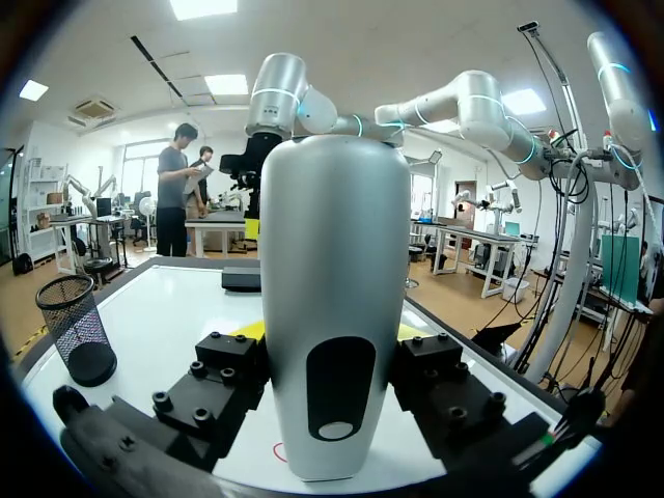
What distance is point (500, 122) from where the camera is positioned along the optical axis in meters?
0.324

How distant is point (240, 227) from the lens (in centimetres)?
147.9

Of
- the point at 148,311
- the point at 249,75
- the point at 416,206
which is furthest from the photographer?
the point at 416,206

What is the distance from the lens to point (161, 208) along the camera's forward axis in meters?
1.555

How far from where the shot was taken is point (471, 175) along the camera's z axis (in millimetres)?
5114

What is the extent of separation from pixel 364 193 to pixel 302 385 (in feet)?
0.239

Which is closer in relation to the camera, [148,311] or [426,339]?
[426,339]

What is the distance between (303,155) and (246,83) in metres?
3.377

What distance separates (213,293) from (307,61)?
8.823 ft

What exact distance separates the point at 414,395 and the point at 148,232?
4.730 metres

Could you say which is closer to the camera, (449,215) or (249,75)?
(249,75)

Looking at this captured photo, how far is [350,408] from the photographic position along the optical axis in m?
0.070

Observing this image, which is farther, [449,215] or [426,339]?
[449,215]

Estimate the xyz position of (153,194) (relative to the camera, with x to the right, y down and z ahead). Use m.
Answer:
(-4.397, -1.197, 3.967)

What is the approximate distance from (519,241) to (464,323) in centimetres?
175.6

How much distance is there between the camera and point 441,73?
1.729 meters

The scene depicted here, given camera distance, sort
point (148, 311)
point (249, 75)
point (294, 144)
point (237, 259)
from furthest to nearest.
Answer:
point (249, 75) > point (237, 259) > point (148, 311) > point (294, 144)

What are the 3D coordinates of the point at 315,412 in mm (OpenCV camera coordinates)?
(-7, 69, 69)

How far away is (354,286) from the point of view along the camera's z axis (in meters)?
0.068

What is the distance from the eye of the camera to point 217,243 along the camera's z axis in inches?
133.53

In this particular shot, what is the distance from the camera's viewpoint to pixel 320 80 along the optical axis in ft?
7.729

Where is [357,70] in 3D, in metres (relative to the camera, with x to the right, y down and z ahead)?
(0.308, -2.097, 2.034)

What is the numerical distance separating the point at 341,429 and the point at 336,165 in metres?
0.104
